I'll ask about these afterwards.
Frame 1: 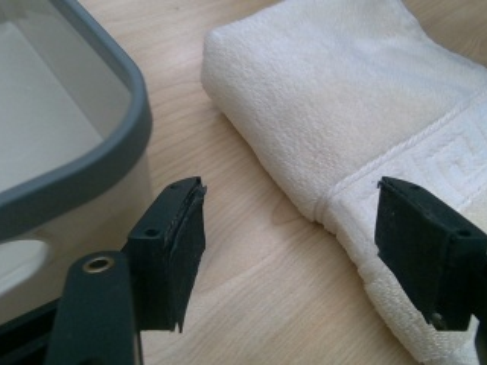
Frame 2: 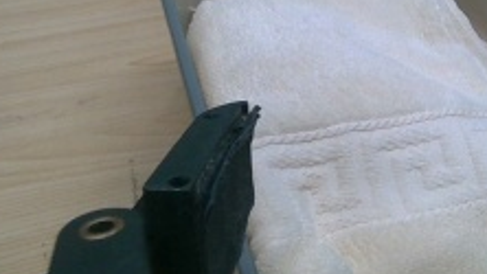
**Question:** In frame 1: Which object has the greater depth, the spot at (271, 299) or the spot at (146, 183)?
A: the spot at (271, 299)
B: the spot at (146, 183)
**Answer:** A

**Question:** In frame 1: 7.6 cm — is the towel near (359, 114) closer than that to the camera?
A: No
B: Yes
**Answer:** A

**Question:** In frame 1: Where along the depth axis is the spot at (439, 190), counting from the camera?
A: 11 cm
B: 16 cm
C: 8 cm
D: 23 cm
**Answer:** B

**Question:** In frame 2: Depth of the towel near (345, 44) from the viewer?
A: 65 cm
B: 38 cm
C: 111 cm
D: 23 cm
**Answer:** D

